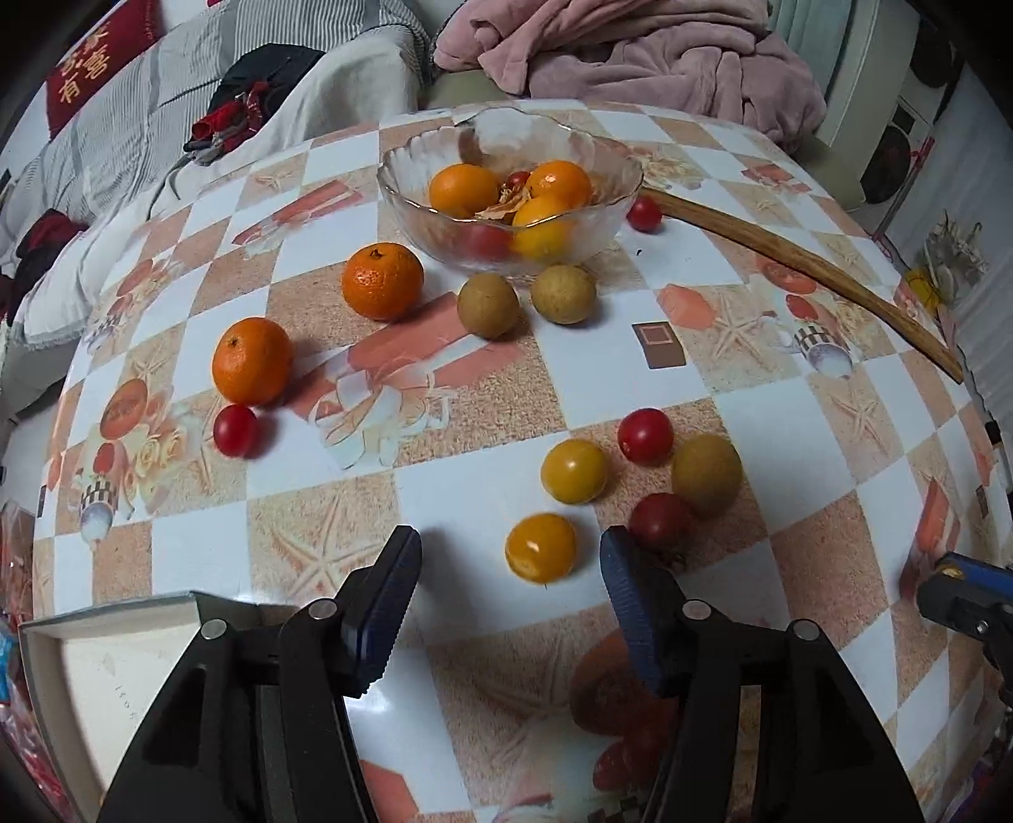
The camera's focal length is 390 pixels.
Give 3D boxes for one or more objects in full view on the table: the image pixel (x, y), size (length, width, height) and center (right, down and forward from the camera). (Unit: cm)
yellow cherry tomato: [541, 548], [2.0, 2.0, 1.9], [1.1, 4.3, 11.4] cm
brown round fruit: [706, 470], [2.7, 2.5, 2.3], [6.8, 2.3, 12.2] cm
yellow cherry tomato: [575, 471], [2.0, 1.8, 1.8], [2.2, 2.2, 12.6] cm
brown round fruit: [488, 307], [2.4, 2.1, 2.2], [-0.6, -4.1, 15.7] cm
brown round fruit: [561, 294], [2.6, 1.9, 2.3], [2.4, -4.6, 16.0] cm

